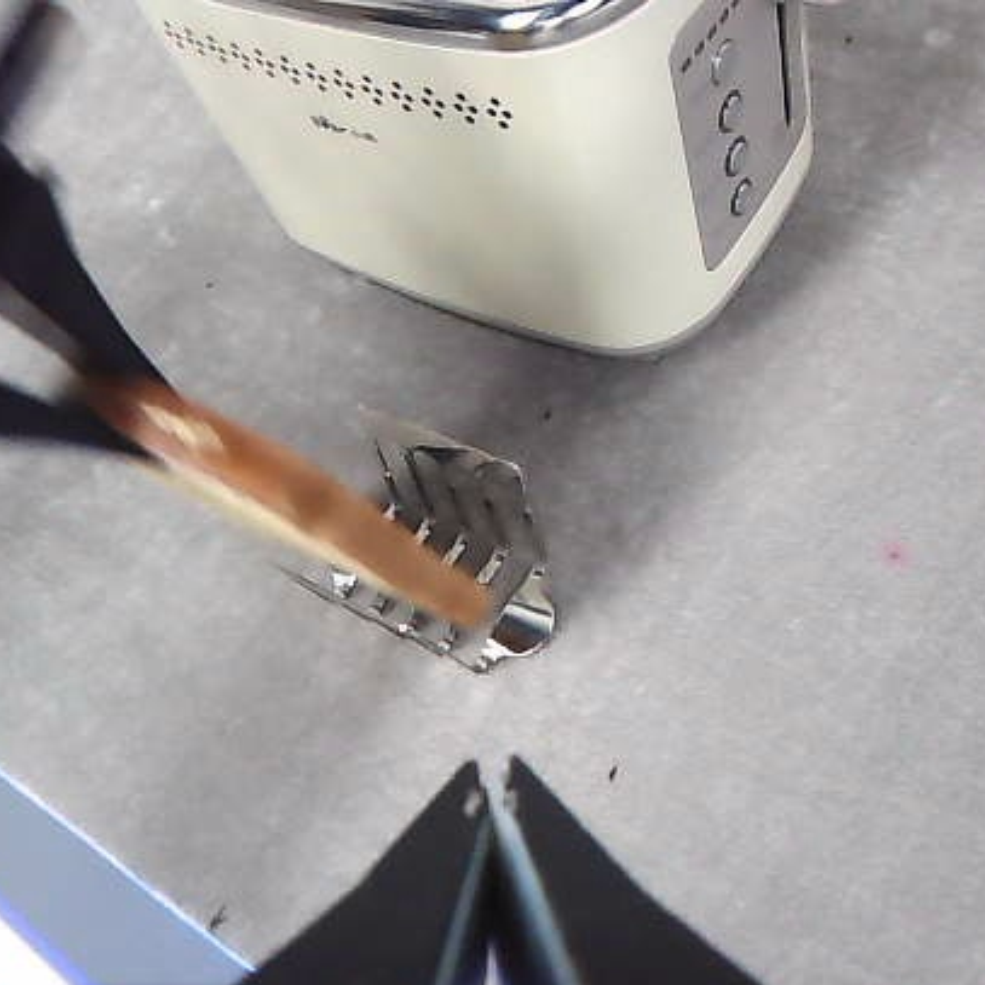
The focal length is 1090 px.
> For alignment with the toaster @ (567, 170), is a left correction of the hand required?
No
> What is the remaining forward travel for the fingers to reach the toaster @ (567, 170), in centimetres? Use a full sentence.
The toaster @ (567, 170) lies ahead of the gripper tips, along the gripper axis, by 28.7 centimetres.
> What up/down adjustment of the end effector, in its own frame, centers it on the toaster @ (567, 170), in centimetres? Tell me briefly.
It's 6.7 centimetres up in the gripper's frame.
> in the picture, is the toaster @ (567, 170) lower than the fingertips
No.
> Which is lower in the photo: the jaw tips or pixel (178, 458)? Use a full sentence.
The jaw tips are lower in the photo.
